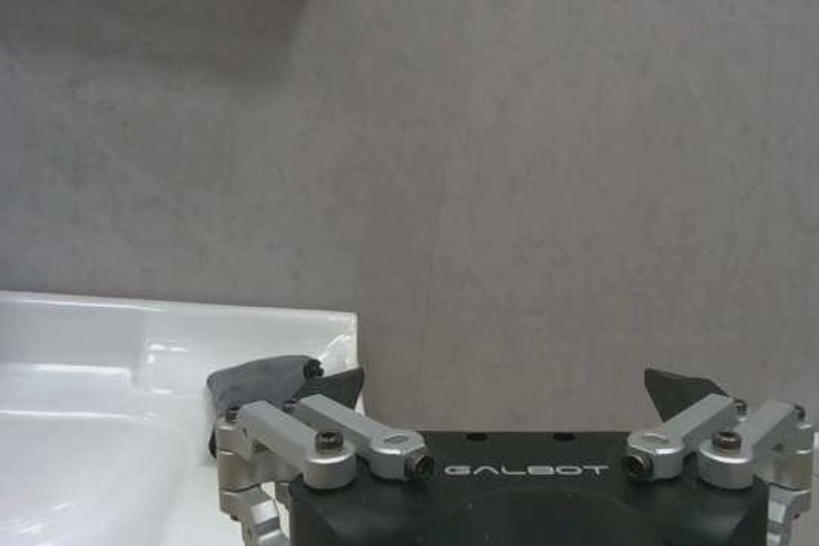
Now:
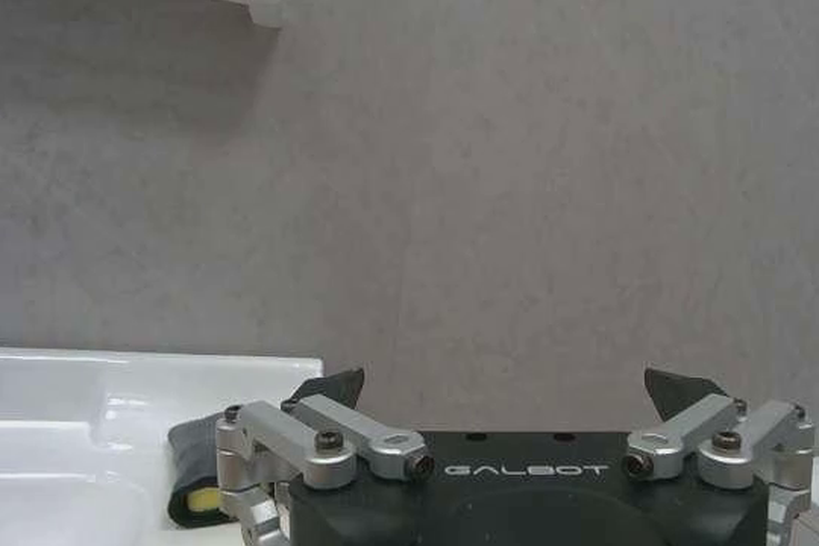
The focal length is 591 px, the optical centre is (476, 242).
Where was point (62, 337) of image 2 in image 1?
[103, 285]
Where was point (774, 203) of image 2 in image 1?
[818, 165]
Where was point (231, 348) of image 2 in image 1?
[266, 300]
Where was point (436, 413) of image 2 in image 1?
[465, 374]
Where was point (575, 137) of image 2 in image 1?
[613, 92]
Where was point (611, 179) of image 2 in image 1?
[650, 136]
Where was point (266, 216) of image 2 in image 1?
[301, 168]
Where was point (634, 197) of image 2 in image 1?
[673, 156]
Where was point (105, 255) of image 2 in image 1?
[144, 204]
